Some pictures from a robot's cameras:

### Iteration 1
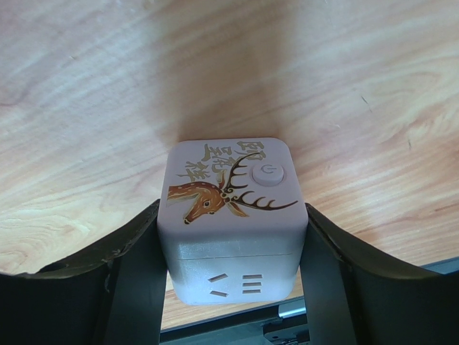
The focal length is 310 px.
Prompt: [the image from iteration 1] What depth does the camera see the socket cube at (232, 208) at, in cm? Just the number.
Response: 11.3

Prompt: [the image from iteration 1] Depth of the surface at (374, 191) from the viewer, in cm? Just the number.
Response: 18.0


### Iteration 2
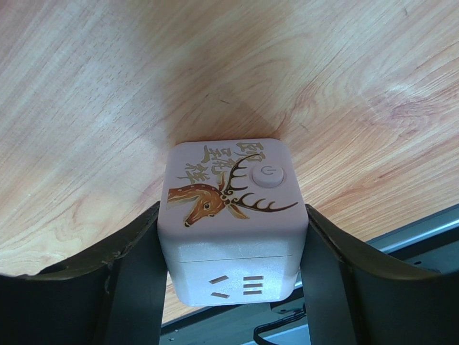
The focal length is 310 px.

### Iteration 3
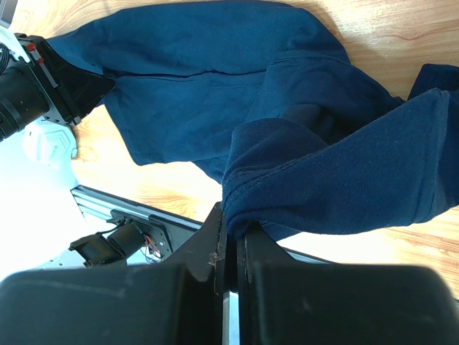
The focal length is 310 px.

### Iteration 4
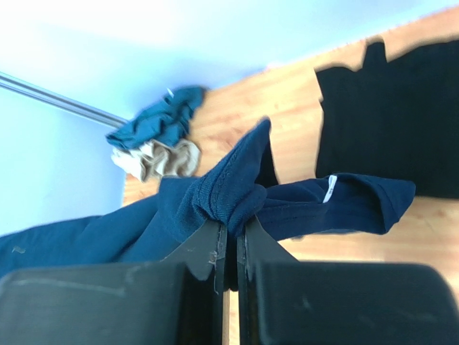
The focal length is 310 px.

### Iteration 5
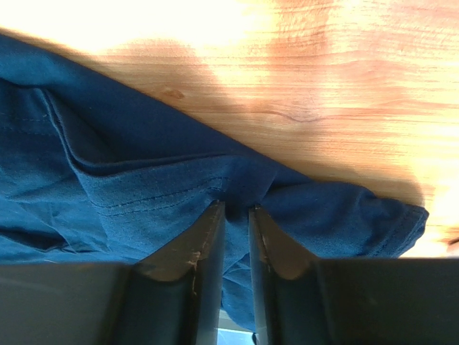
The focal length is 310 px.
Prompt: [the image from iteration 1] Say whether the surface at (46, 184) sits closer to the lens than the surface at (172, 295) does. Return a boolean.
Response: true

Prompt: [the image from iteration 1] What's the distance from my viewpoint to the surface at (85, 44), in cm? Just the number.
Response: 11.7

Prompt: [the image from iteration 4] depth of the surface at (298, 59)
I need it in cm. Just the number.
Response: 65.8

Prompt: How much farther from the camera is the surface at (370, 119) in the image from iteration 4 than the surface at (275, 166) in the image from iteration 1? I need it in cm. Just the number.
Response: 31.1

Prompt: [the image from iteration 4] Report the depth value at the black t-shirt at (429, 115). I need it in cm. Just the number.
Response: 38.9

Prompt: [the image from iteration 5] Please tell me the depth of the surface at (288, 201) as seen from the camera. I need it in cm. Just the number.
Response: 16.2

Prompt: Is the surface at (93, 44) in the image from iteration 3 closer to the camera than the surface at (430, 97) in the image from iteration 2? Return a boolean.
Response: false

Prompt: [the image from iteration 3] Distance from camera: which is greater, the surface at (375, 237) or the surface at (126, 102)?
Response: surface at (126, 102)

